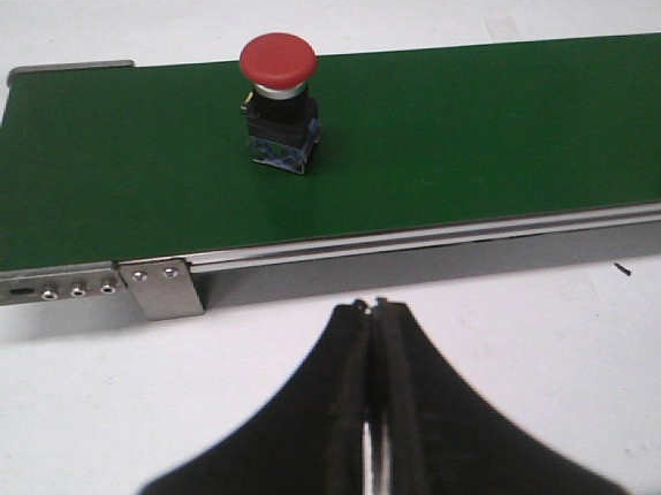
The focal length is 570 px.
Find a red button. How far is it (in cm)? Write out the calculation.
Pixel: (278, 61)
Endpoints: (240, 61), (316, 61)
Apparent span = 316 − 240 = 76 px
Real span ≈ 3.9 cm
Distance = focal length × real span ÷ apparent span = 570 × 3.9 ÷ 76 = 29.2 cm
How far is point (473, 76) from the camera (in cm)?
39.7
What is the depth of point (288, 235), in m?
0.314
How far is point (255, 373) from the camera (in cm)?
34.3
